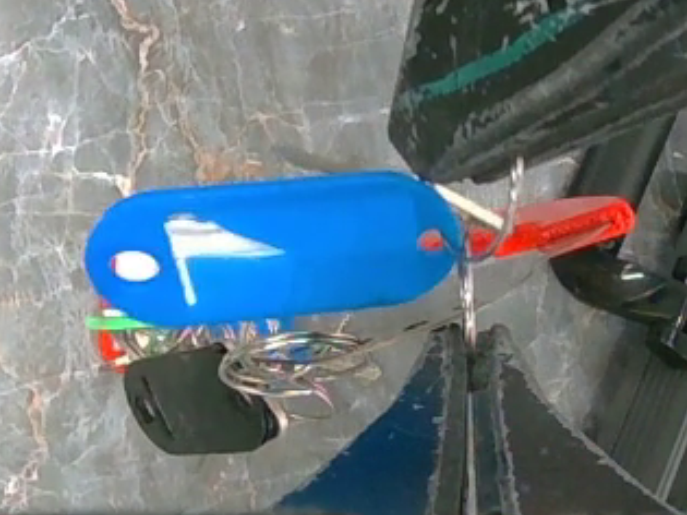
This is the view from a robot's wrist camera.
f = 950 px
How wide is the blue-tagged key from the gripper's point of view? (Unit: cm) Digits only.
1.8
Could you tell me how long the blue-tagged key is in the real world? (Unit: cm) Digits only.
4.9
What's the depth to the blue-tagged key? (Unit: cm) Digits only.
12.3
